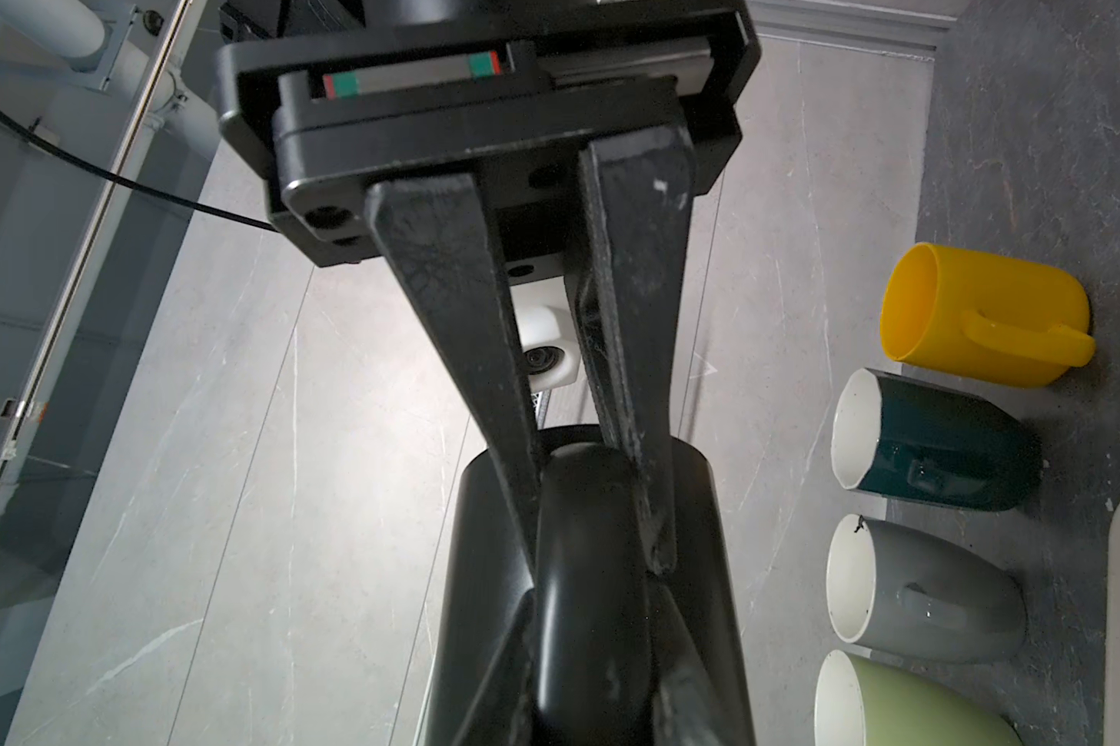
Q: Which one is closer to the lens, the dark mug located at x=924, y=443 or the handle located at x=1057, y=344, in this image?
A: The handle is in front.
